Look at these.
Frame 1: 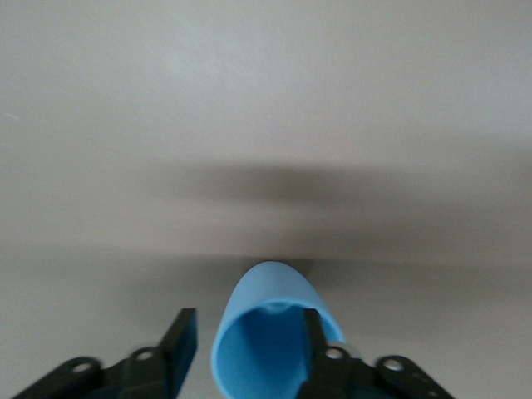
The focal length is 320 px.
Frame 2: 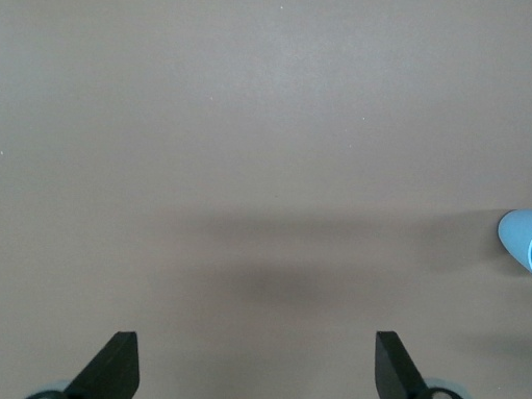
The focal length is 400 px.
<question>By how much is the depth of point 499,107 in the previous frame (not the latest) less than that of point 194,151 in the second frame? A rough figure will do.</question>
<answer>0.30 m.</answer>
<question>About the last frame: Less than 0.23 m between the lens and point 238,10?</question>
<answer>No.</answer>
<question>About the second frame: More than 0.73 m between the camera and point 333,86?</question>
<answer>No.</answer>
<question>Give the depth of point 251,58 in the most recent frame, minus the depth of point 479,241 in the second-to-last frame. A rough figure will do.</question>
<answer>0.24 m.</answer>
